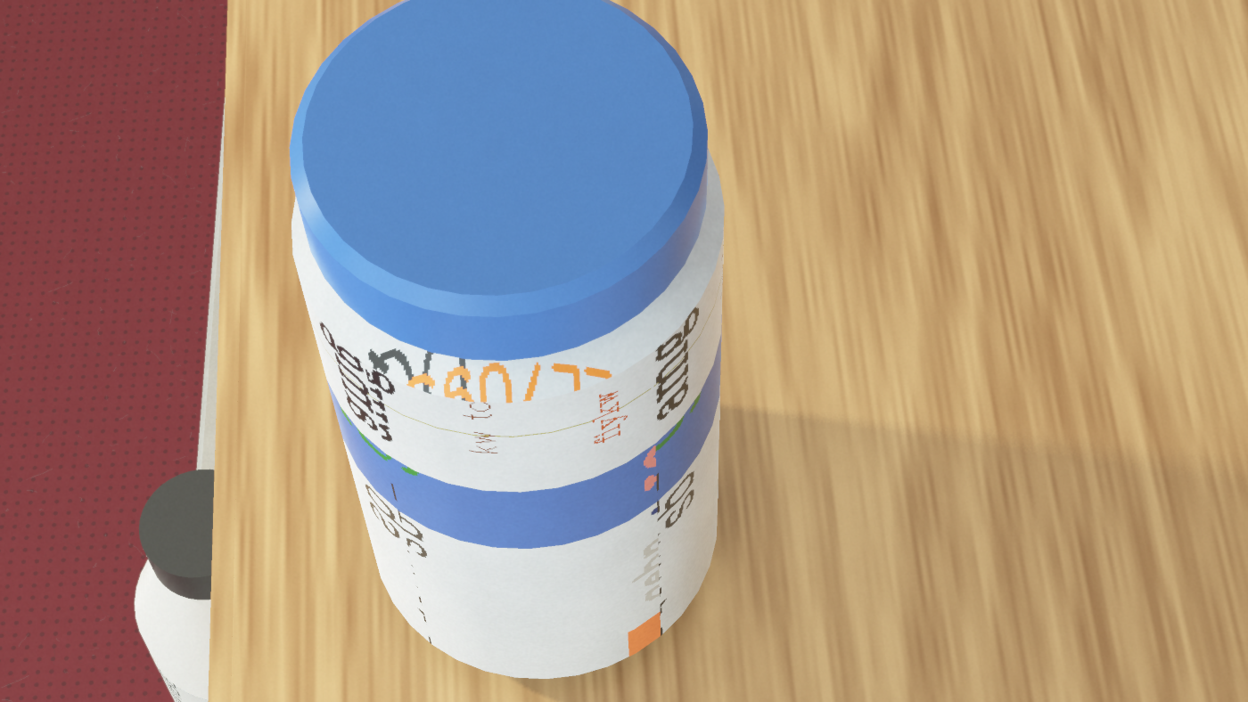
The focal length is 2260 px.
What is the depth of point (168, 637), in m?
0.58
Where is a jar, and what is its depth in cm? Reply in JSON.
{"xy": [519, 320], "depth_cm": 29.2}
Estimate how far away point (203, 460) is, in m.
0.72
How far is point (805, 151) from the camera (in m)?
0.45
